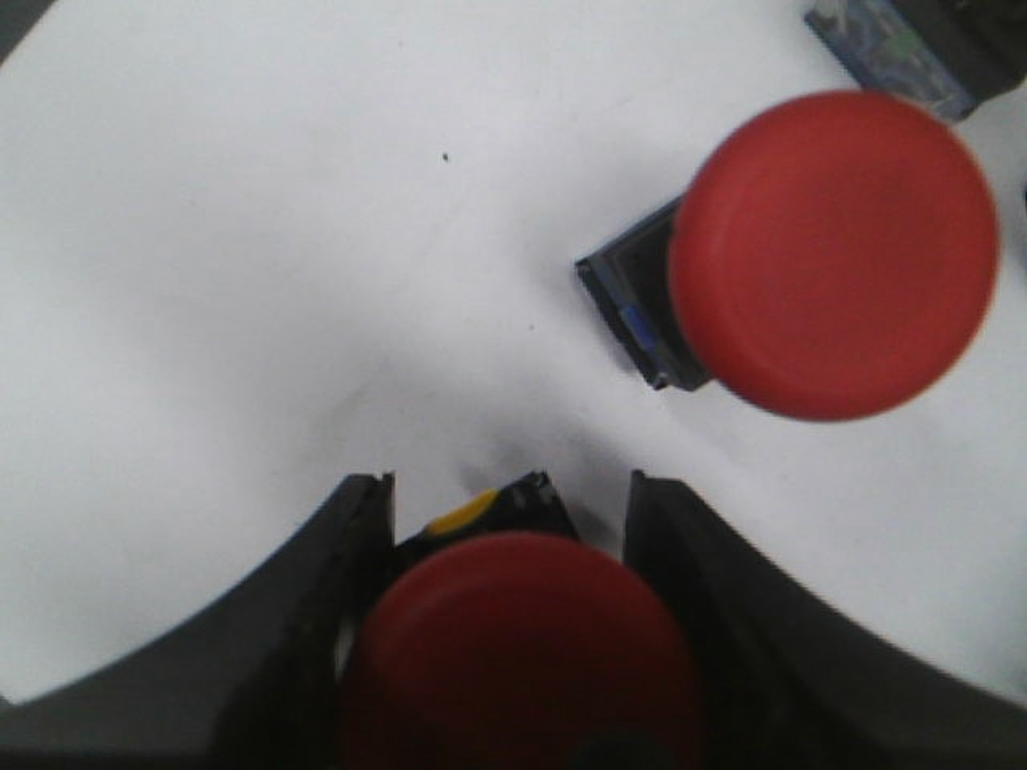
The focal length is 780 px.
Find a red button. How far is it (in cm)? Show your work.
Pixel: (836, 241)
Edge pixels: (669, 255), (995, 255)
Apparent span = 995 - 669 = 326 px
True span ≈ 3.8 cm
Depth = focal length * true span / apparent span = 780 * 3.8 / 326 = 9.1 cm
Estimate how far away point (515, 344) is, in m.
0.164
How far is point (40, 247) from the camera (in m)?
0.158
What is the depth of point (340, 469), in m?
0.165
